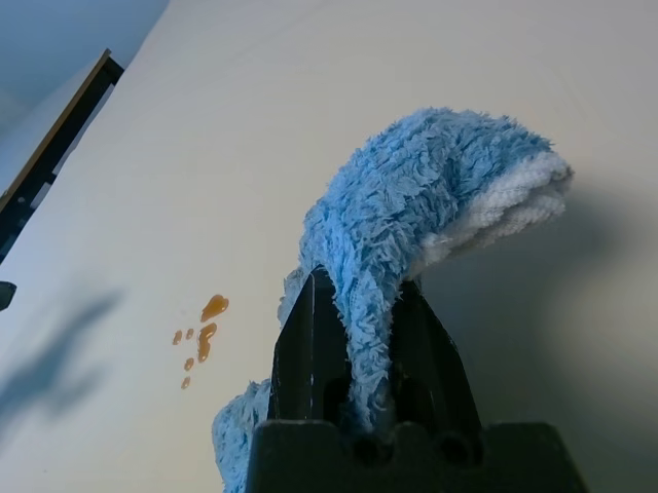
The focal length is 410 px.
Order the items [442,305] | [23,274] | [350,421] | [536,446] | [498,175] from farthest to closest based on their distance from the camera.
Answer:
1. [23,274]
2. [442,305]
3. [498,175]
4. [350,421]
5. [536,446]

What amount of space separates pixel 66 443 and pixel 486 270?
345 mm

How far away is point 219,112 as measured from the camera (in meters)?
0.492

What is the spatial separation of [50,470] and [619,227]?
1.345ft

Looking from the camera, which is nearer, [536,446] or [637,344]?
[536,446]

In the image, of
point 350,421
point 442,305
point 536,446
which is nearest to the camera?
point 536,446

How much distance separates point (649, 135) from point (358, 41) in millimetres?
269

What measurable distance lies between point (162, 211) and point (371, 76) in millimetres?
262

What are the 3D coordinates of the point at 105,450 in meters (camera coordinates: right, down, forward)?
(-0.156, 0.146, 0.288)

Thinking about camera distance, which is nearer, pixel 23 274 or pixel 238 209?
pixel 238 209

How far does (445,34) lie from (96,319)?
1.340ft

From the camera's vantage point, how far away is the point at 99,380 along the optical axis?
341mm

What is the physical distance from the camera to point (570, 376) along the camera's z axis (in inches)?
5.85

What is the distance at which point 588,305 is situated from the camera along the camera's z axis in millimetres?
156

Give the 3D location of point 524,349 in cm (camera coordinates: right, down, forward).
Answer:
(8.2, 4.2, 16.2)

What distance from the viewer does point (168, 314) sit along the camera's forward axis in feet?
1.084

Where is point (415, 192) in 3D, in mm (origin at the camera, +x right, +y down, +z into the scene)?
(23, -14, 102)

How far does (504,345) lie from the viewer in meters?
0.168

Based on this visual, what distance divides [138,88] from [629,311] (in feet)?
3.185

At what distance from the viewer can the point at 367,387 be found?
80 mm

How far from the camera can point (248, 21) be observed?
62.6 centimetres

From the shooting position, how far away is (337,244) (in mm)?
104

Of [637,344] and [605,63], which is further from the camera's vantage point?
[605,63]
